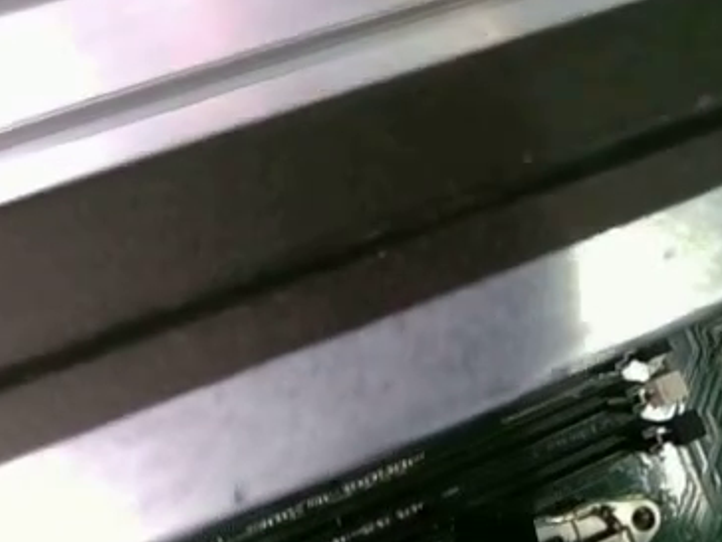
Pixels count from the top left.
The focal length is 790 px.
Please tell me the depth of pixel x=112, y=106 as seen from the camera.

About 21.0 cm from the camera.

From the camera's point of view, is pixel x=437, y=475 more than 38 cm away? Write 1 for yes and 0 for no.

0

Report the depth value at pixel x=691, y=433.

About 17.2 cm from the camera.

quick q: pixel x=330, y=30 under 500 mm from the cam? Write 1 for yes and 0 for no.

1

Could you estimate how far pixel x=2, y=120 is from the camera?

20.9 cm.

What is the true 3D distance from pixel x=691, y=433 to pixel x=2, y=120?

It's about 18.5 cm.

